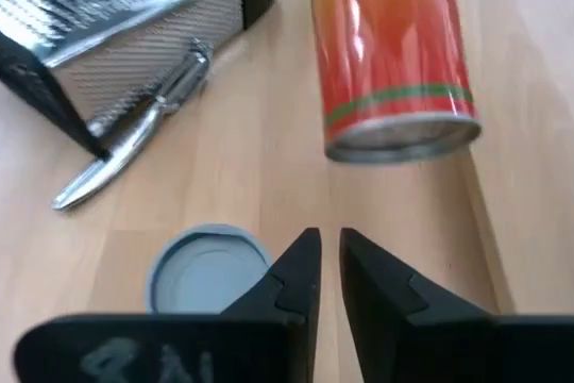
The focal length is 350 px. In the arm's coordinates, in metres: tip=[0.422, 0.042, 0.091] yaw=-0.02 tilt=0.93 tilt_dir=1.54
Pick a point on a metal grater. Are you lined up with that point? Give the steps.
Metal grater: at (84, 54)
Spot straight below the gripper: (313, 322)
Error right in the picture: about -0.135 m
Error up in the picture: about 0.132 m
Picture right, in the arm's axes = (cos(yaw), sin(yaw)) = (cos(-0.02), sin(-0.02)) = (1.000, -0.020)
Picture up, in the arm's axes = (-sin(yaw), cos(yaw)) = (0.020, 1.000)
Move = error right * picture right + error up * picture up = -0.135 * (1.000, -0.020) + 0.132 * (0.020, 1.000) = (-0.132, 0.135) m
Target = tip + move = (0.422, 0.042) + (-0.132, 0.135) = (0.290, 0.177) m
Length of the move = sqrt((-0.132)^2 + 0.135^2) = 0.189 m
Lined up (within 0.02 m)? 0.189 >= 0.02, so no
